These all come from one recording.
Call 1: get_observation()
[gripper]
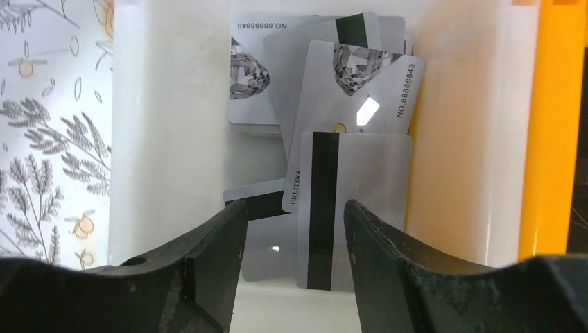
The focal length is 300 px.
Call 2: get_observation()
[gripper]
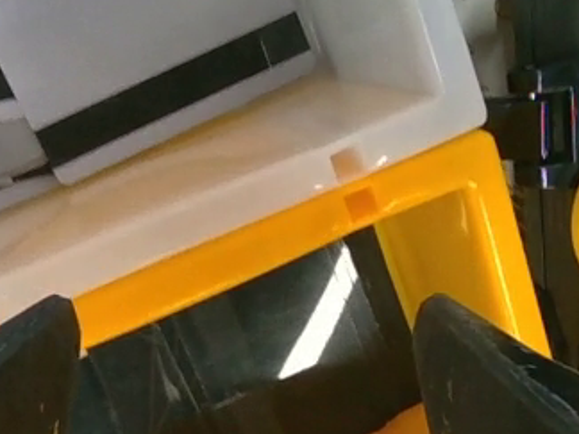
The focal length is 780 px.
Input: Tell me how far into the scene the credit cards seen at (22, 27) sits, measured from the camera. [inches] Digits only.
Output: 8.4
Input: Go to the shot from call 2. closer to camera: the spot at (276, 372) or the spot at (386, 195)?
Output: spot at (386, 195)
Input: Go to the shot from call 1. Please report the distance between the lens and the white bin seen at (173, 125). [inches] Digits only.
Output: 6.7
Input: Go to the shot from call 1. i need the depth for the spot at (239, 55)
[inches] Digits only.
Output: 5.9
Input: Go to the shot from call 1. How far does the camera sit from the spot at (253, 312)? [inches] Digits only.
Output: 6.7
